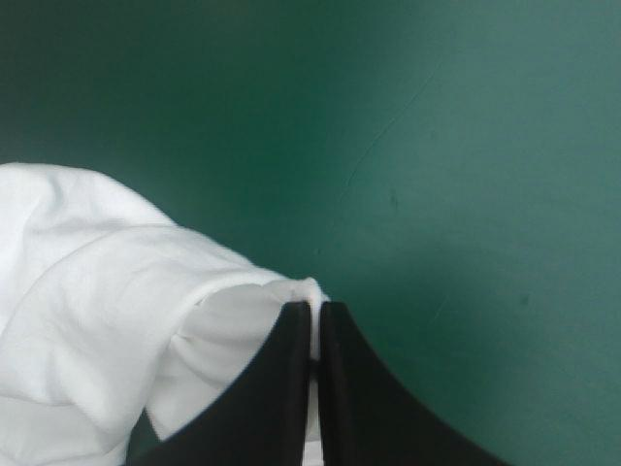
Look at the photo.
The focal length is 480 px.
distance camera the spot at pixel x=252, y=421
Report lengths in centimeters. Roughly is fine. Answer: 7 cm, roughly.
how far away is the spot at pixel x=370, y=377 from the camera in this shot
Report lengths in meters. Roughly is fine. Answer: Close to 0.08 m.
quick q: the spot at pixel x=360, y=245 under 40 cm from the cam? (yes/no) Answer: Yes
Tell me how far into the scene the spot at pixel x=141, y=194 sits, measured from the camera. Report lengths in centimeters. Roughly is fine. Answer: That's 28 cm.
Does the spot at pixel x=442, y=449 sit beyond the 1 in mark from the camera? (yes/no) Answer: Yes
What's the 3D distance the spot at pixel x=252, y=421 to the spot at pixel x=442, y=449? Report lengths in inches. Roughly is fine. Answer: Roughly 1 in.
